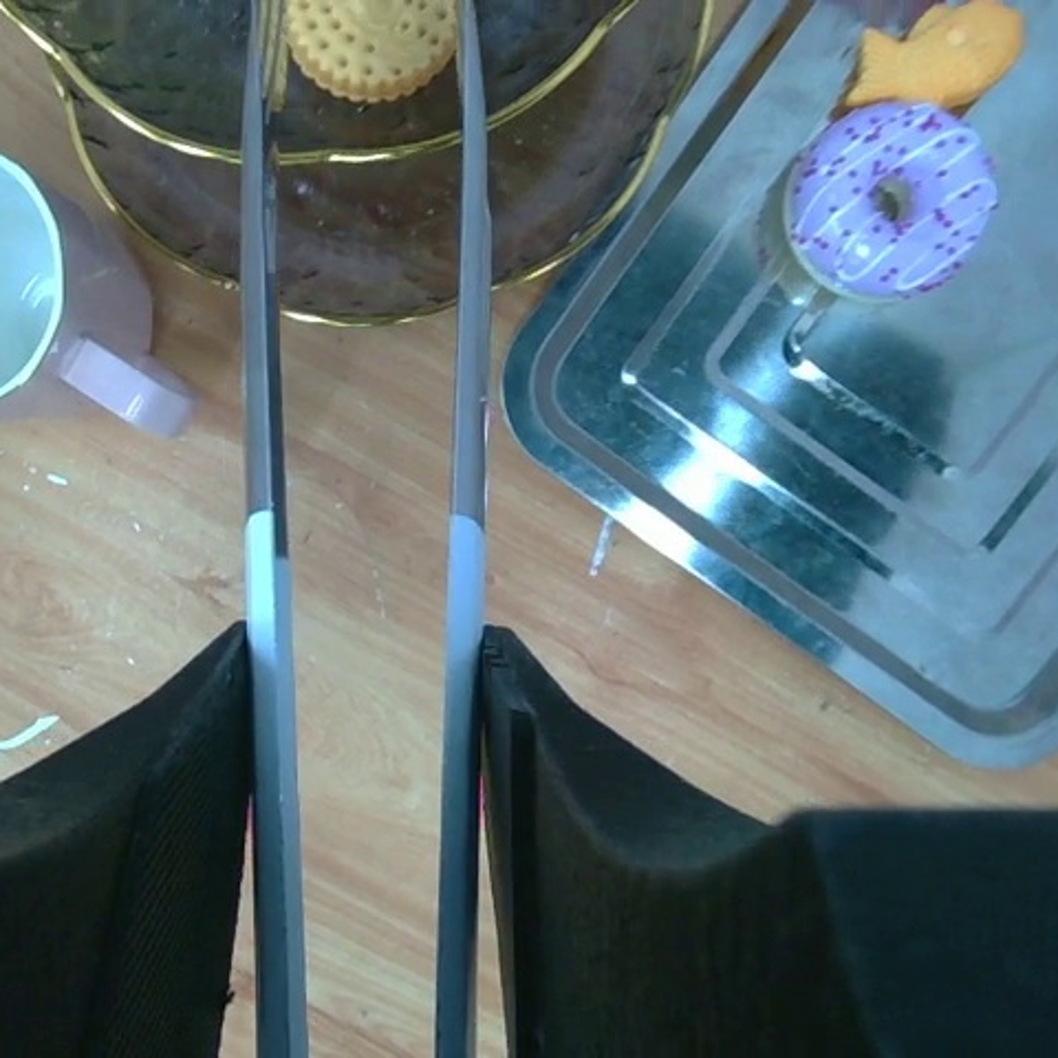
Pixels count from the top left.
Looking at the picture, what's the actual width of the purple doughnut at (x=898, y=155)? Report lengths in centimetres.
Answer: 6.9 centimetres
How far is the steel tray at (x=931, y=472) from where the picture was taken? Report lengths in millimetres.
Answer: 360 millimetres
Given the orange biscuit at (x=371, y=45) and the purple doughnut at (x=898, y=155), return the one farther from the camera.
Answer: the purple doughnut
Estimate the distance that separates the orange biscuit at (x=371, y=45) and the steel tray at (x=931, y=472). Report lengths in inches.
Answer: 10.3 inches
